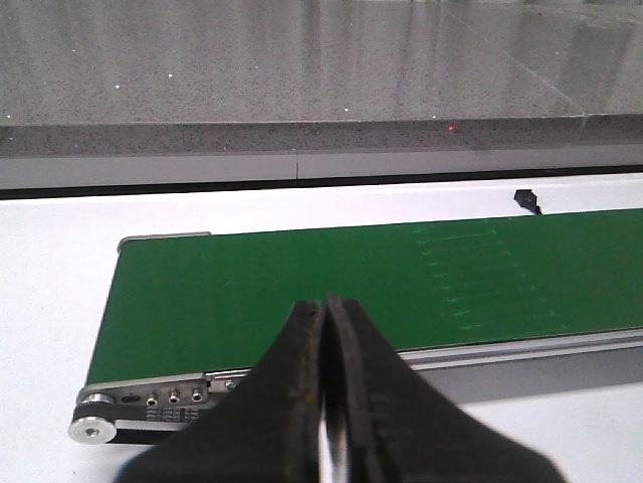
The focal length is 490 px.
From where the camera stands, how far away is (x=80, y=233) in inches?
21.79

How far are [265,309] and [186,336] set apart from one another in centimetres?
6.1

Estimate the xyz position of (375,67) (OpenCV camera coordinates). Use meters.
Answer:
(0.080, -0.230, 0.753)

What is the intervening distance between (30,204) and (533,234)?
0.56 meters

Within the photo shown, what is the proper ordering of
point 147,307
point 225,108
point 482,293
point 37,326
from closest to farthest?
point 147,307 → point 482,293 → point 37,326 → point 225,108

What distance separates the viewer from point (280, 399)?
0.241 ft

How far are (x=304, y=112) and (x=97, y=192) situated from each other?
0.28 metres

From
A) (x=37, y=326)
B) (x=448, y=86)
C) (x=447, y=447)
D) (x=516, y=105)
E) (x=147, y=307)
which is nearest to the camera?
(x=447, y=447)

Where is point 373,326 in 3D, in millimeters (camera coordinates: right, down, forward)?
(11, 22, 103)

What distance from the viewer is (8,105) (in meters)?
0.59

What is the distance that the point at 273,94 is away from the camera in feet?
2.14

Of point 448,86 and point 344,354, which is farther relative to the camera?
point 448,86

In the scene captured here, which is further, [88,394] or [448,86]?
[448,86]

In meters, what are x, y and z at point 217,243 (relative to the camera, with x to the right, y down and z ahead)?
(-0.094, 0.021, 0.443)

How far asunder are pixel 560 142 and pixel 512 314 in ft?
1.20

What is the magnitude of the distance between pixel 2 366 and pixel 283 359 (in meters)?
0.42

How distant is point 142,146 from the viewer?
587 mm

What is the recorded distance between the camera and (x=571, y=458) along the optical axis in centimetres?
36.4

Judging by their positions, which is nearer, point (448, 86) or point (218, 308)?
point (218, 308)

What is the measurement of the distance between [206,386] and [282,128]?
345 millimetres

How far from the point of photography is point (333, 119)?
0.60 metres

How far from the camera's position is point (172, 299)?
0.38 m

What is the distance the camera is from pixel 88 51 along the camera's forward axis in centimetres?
75.7
